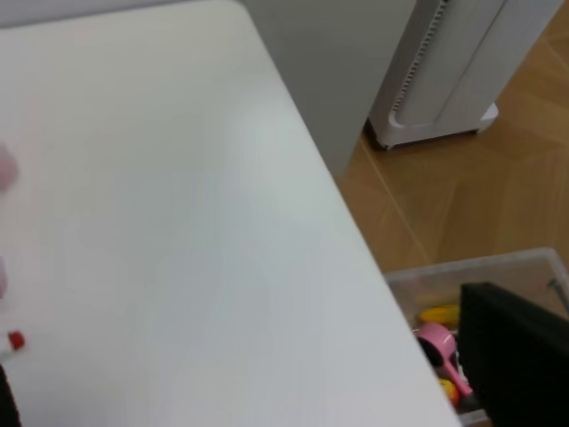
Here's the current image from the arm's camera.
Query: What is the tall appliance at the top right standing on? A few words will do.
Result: the brown floor
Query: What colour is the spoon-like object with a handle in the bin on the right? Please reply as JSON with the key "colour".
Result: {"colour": "pink"}
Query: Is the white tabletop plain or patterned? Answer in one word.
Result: Plain
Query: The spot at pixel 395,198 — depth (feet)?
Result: 4.5 ft
